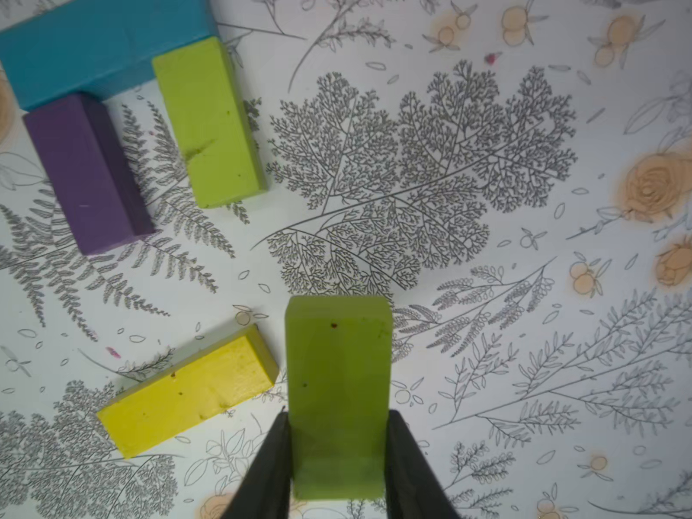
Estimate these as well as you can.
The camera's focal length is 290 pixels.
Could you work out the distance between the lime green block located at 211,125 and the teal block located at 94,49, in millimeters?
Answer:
56
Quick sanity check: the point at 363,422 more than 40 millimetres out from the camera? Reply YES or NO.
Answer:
YES
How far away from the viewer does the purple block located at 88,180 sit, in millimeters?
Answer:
125
